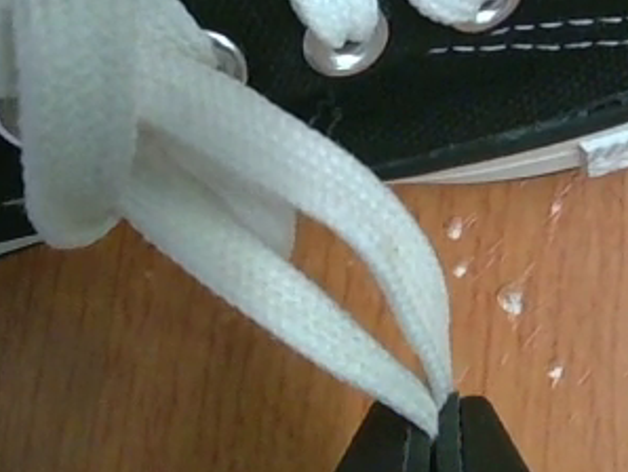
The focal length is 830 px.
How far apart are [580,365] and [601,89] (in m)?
0.051

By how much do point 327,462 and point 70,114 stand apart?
0.271ft

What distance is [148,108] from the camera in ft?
0.239

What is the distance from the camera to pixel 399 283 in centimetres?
8.1

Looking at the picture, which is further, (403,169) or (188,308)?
(188,308)

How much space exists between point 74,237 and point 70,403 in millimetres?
71

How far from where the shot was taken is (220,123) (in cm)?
7.3

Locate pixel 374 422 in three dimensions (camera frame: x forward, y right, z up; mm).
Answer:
(86, 6, -19)

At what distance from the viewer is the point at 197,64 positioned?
7.4 centimetres

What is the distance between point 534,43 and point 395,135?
20 mm

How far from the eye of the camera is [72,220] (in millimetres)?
77

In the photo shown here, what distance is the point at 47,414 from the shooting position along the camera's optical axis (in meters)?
0.144

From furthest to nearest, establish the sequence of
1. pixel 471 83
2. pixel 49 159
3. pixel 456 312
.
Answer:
1. pixel 456 312
2. pixel 471 83
3. pixel 49 159

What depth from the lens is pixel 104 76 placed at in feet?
0.231

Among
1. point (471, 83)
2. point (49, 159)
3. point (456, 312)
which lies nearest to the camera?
point (49, 159)

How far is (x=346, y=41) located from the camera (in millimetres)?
89

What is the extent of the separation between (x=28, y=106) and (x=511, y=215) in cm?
8.3

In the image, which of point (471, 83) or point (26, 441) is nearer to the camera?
point (471, 83)

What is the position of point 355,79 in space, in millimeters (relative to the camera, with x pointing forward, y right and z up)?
(94, 5, 18)

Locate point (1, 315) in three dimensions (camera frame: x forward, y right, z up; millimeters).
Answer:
(145, -51, -12)

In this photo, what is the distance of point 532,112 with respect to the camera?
0.099 m

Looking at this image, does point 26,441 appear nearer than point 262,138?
No

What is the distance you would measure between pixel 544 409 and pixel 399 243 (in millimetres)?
63
